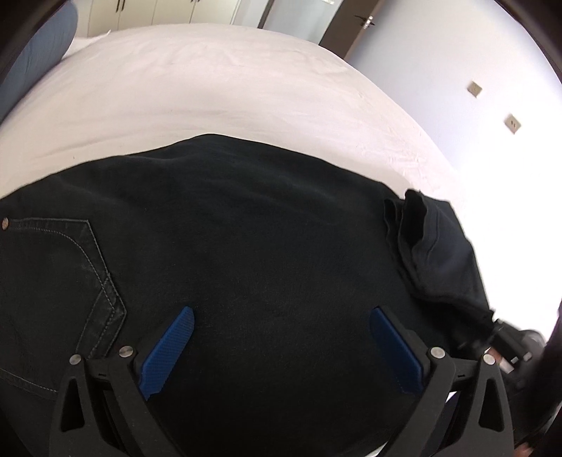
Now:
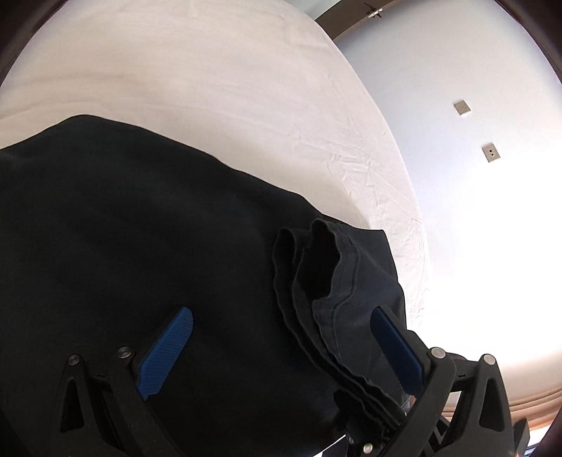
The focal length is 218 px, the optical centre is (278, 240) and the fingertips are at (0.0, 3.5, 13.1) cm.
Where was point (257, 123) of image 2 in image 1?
[333, 140]
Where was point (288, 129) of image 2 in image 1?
[354, 143]
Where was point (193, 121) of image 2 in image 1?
[290, 142]
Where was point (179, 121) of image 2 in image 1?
[280, 142]
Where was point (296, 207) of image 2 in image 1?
[382, 192]
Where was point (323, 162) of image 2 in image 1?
[386, 163]
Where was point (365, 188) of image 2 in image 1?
[421, 180]
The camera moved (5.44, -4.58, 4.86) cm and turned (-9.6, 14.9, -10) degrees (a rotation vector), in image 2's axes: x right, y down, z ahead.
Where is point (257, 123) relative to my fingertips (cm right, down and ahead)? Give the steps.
Match in image 1: (333, 140)
Lens distortion: too large to triangulate
Estimated depth ≈ 20.5 cm
Right of the camera ≈ -2.2 cm
Down from the camera ≈ -12.4 cm
Offset = (right, down, depth) - fingertips = (-2.2, -12.4, 20.5) - (0.0, 3.5, 13.1) = (-2.2, -15.9, 7.4) cm
If I closed now, would that point be between the fingertips? no
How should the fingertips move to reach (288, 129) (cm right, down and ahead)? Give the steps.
Match in image 1: (354, 143)
Lens distortion: too large to triangulate
Estimated depth ≈ 23.0 cm
Right of the camera ≈ 1.1 cm
Down from the camera ≈ -12.9 cm
Offset = (right, down, depth) - fingertips = (1.1, -12.9, 23.0) - (0.0, 3.5, 13.1) = (1.1, -16.4, 9.9) cm
If I closed now, would that point be between the fingertips? no
